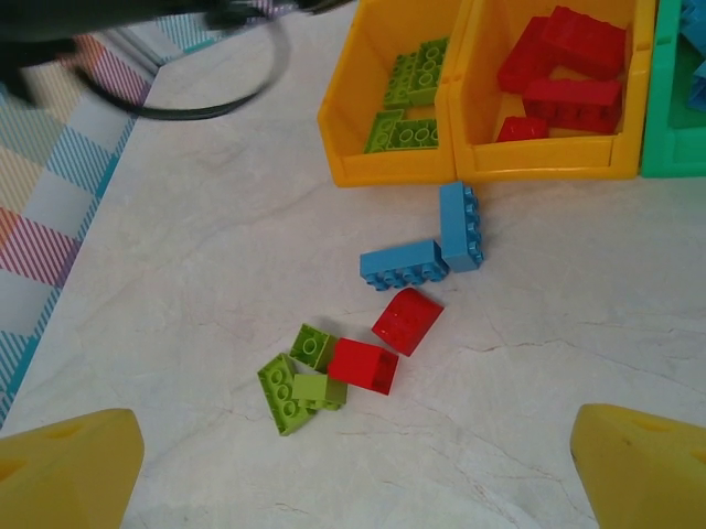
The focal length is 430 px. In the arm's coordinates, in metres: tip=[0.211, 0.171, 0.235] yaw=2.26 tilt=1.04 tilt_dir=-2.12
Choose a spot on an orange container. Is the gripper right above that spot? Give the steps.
Orange container: pixel (388, 28)
Going straight down, the gripper lands at: (531, 471)
Offset right in the picture ≈ -0.045 m
Offset up in the picture ≈ 0.396 m
Picture right, in the arm's axes = (cos(yaw), sin(yaw)) = (cos(2.26), sin(2.26)) = (-0.636, 0.772)
Picture up, in the arm's axes = (-sin(yaw), cos(yaw)) = (-0.772, -0.636)
Move = offset right · picture right + offset up · picture up = -0.045 · (-0.636, 0.772) + 0.396 · (-0.772, -0.636) = (-0.277, -0.287) m
Goal = tip + move = (0.211, 0.171) + (-0.277, -0.287) = (-0.066, -0.116) m
Length of the move = √((-0.277)² + (-0.287)²) = 0.399 m
Lined up (within 0.02 m)? 0.399 ≥ 0.02, so no
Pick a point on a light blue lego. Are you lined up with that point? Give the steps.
Light blue lego: pixel (398, 267)
Going straight down, the gripper lands at: (531, 471)
Offset right in the picture ≈ -0.064 m
Offset up in the picture ≈ 0.144 m
Picture right, in the arm's axes = (cos(yaw), sin(yaw)) = (cos(2.26), sin(2.26)) = (-0.636, 0.772)
Picture up, in the arm's axes = (-sin(yaw), cos(yaw)) = (-0.772, -0.636)
Move = offset right · picture right + offset up · picture up = -0.064 · (-0.636, 0.772) + 0.144 · (-0.772, -0.636) = (-0.070, -0.141) m
Goal = tip + move = (0.211, 0.171) + (-0.070, -0.141) = (0.141, 0.030) m
Length of the move = √((-0.070)² + (-0.141)²) = 0.157 m
Lined up (within 0.02 m)? 0.157 ≥ 0.02, so no
